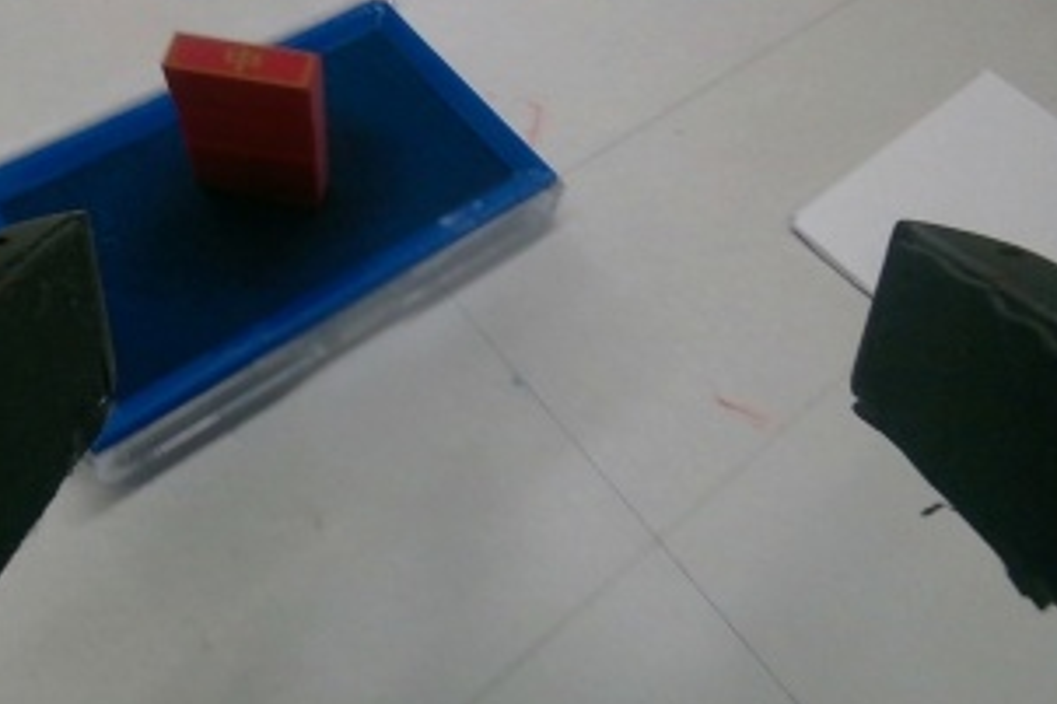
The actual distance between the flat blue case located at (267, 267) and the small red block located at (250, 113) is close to 4 cm.
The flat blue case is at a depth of 19 cm.
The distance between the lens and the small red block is 17 cm.
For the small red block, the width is 3 cm.
